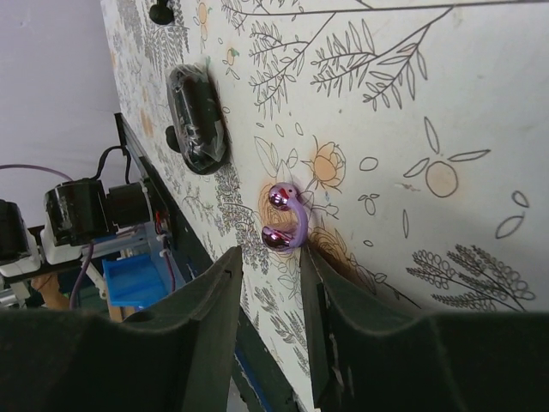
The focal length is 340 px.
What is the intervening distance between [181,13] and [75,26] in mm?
530

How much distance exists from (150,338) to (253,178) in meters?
0.15

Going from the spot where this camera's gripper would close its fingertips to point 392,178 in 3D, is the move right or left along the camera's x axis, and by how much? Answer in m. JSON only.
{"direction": "right", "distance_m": 0.036}

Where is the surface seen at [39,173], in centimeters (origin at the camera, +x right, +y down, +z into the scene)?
(-48.6, -7.4, 69.0)

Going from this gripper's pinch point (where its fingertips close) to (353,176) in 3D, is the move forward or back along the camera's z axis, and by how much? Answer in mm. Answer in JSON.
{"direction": "back", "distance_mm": 35}

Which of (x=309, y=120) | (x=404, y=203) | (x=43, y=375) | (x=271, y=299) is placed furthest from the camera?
(x=271, y=299)

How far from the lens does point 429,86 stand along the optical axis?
0.269 ft

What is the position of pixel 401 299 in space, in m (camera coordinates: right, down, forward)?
(0.041, 0.029, 0.108)

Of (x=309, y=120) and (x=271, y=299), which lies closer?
(x=309, y=120)

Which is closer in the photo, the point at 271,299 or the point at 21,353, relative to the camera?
the point at 21,353

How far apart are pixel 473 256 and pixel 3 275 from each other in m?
0.70

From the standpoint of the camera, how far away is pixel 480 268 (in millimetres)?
81

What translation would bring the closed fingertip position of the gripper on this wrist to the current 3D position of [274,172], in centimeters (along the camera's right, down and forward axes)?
(0.1, -3.7, 1.4)

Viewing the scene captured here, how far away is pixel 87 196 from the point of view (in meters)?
0.44

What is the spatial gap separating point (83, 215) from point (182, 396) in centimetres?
43.4

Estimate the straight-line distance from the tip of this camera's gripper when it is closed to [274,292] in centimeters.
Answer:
5.6

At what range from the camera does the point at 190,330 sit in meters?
0.06

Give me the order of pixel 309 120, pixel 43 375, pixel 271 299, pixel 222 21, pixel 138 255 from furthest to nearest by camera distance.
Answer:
pixel 138 255 > pixel 271 299 > pixel 222 21 > pixel 309 120 > pixel 43 375

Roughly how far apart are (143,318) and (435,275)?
7.6cm

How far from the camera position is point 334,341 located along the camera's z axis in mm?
72

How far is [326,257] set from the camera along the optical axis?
141mm

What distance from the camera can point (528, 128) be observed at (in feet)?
0.21

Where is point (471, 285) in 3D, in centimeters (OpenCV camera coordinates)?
(5.0, 1.9, 8.5)

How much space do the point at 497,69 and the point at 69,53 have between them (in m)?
0.75

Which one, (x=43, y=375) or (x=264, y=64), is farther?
(x=264, y=64)

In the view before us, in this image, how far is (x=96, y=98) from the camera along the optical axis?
2.236ft

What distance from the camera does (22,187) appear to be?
685 mm
